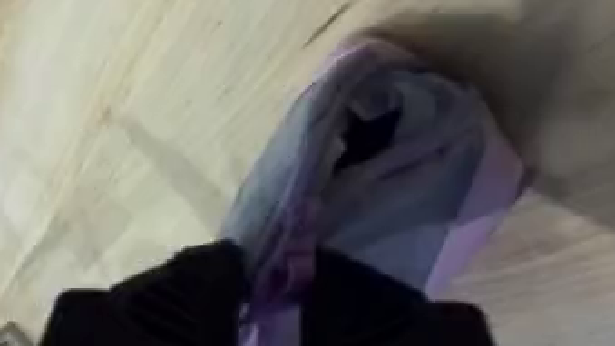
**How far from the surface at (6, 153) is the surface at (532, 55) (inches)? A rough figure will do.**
16

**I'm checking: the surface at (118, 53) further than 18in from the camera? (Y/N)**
N

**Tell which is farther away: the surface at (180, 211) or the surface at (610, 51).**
surface at (180, 211)

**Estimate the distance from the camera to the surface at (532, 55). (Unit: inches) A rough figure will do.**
8

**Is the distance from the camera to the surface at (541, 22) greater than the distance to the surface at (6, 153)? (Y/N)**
N

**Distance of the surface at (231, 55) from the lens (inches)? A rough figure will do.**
11

